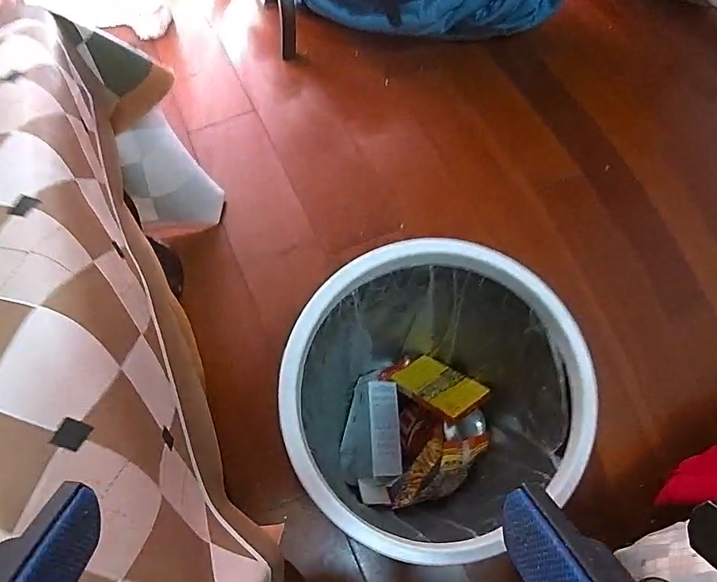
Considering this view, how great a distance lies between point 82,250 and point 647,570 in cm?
49.3

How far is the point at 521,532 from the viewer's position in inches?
3.80

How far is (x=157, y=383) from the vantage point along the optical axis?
0.827 ft

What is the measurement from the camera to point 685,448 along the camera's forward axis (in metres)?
0.630

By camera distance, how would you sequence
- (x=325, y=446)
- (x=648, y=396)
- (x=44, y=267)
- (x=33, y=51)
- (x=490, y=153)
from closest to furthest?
(x=44, y=267) < (x=33, y=51) < (x=325, y=446) < (x=648, y=396) < (x=490, y=153)

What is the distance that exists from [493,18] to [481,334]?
686 millimetres

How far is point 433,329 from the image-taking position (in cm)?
50.2

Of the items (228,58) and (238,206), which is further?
(228,58)

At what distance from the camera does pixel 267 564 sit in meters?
0.254

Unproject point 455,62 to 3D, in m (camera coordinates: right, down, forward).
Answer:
(0.199, -0.451, 0.896)

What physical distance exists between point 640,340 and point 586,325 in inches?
4.18

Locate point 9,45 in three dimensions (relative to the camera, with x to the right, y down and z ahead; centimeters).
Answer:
(-23.8, -18.5, 25.7)

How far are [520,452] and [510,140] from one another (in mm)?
588

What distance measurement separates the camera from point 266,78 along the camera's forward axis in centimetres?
83.8

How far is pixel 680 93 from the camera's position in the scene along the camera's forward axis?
97.8 centimetres

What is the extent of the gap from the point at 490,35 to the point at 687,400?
781 millimetres

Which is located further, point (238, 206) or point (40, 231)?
point (238, 206)

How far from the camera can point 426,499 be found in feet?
1.592

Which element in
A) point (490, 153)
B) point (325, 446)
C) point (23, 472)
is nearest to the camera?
point (23, 472)

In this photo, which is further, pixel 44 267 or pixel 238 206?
pixel 238 206

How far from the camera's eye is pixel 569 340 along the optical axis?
37.8cm

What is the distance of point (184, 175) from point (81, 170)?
365mm

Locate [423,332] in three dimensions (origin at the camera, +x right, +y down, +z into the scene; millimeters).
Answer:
(68, 43, 514)
